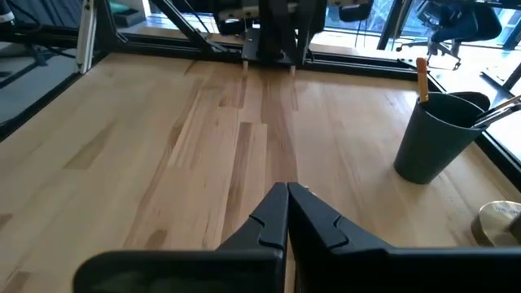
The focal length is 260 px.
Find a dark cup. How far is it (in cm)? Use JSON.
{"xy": [438, 135], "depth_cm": 30.5}
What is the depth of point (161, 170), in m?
0.343
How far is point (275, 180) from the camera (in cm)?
34.9
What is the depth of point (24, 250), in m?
0.251
